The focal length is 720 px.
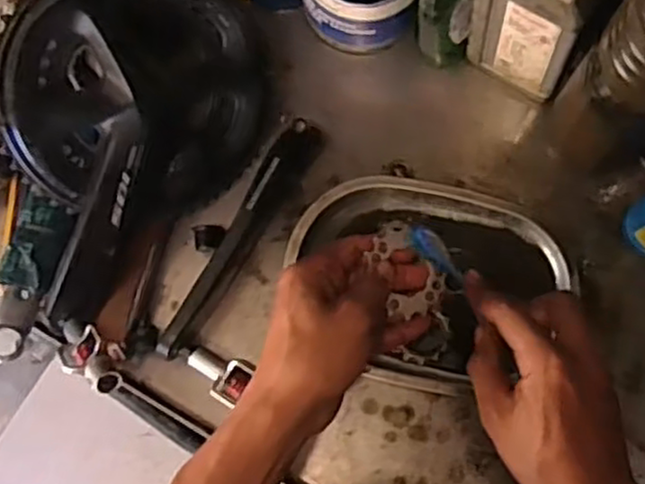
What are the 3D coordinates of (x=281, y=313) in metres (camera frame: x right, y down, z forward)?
(-0.022, 0.043, 0.438)

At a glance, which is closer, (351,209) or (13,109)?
(13,109)

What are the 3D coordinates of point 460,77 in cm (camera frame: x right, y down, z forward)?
(12.0, -14.0, 60.4)

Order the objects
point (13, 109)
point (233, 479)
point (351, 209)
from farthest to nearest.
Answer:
point (351, 209)
point (13, 109)
point (233, 479)

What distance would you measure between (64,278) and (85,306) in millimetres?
25

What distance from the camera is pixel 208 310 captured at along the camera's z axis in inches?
22.77

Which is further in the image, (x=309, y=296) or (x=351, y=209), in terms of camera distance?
(x=351, y=209)

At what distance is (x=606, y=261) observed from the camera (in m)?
0.552

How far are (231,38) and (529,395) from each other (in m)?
0.334

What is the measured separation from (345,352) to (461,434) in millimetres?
169

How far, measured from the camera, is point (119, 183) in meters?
0.534

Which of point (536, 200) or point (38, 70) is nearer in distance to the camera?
point (38, 70)

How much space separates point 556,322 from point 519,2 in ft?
0.707

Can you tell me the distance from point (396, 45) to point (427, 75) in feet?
0.120

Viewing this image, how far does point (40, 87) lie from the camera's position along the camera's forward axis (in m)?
0.503

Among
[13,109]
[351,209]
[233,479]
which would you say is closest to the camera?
[233,479]

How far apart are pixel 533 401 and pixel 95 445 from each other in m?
1.203

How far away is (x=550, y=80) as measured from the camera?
0.542 m

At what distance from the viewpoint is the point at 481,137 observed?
59.8cm

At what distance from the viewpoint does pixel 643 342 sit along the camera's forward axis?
1.780ft

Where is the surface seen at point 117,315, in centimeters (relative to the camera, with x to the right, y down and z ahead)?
(-14.9, 5.5, 56.3)

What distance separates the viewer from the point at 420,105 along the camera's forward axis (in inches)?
23.76

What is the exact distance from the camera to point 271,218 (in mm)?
592
